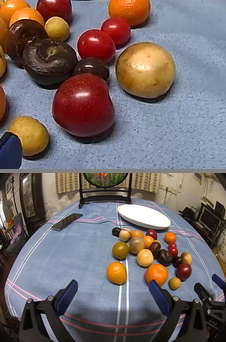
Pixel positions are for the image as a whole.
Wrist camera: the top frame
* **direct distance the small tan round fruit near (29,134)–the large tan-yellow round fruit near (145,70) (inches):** 3.6
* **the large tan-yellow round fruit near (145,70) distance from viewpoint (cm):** 18.4
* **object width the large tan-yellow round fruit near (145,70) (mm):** 45
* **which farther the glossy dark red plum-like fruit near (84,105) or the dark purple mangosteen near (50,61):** dark purple mangosteen
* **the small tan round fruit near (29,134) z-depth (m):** 0.149
